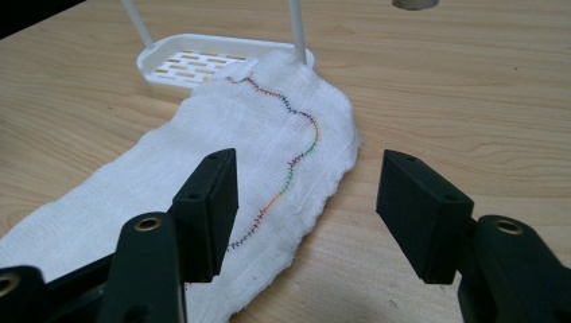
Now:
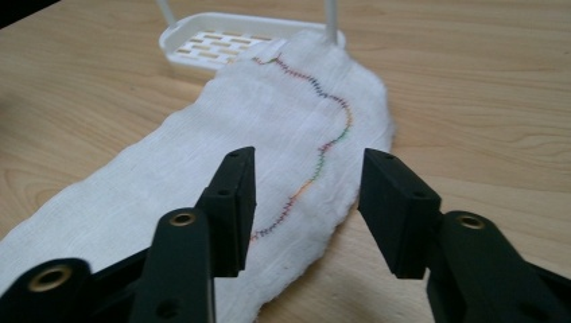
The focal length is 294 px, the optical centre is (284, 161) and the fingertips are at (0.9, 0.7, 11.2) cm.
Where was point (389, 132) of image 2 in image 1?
[355, 145]
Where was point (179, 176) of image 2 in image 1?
[153, 193]
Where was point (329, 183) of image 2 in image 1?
[297, 195]
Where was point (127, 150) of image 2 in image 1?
[103, 168]
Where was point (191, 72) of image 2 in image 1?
[169, 91]
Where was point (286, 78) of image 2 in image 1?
[257, 96]
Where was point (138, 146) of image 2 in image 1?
[113, 164]
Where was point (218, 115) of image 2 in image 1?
[193, 132]
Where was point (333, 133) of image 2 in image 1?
[301, 148]
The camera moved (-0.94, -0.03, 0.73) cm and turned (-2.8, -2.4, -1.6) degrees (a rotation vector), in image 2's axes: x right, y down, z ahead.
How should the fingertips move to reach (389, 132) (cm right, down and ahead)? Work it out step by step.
Match in image 1: (355, 145)
Lens distortion: small
Corrected for the turn = (355, 145) rotated by (2.8, 2.4, 1.6) degrees = (369, 132)
Shift in x = 369 − 389 = -20 px
Pixels from centre = 369 − 284 = 85 px
Depth = (focal length × move right − pixels from centre × move ahead) / shift = (294 × (-0.94) − 85 × 0.73) / (-20) = (-276.36 − 62.05) / (-20) = -338.41 / (-20) = 16.9 cm
Right of the camera = (x − centre x) × depth / focal length = (389 − 284) × 16.9 / 294 = 6.0 cm
Down from the camera = (y − centre y) × depth / focal length = (132 − 161) × 16.9 / 294 = -1.7 cm
Offset = (right, down, depth) − fingertips = (6.0, -1.7, 16.9) − (0.9, 0.7, 11.2) = (5.1, -2.4, 5.7) cm
Between the fingers? no
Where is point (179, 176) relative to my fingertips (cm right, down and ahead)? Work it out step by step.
Match in image 1: (153, 193)
Lens distortion: small
Corrected for the turn = (153, 193) rotated by (2.8, 2.4, 1.6) degrees = (167, 175)
Shift in x = 167 − 179 = -12 px
Pixels from centre = 167 − 284 = -117 px
Depth = (focal length × move right − pixels from centre × move ahead) / shift = (294 × (-0.94) − (-117) × 0.73) / (-12) = (-276.36 − (-85.41)) / (-12) = -190.95 / (-12) = 15.9 cm
Right of the camera = (x − centre x) × depth / focal length = (179 − 284) × 15.9 / 294 = -5.7 cm
Down from the camera = (y − centre y) × depth / focal length = (176 − 161) × 15.9 / 294 = 0.8 cm
Offset = (right, down, depth) − fingertips = (-5.7, 0.8, 15.9) − (0.9, 0.7, 11.2) = (-6.6, 0.1, 4.7) cm
Between the fingers? no
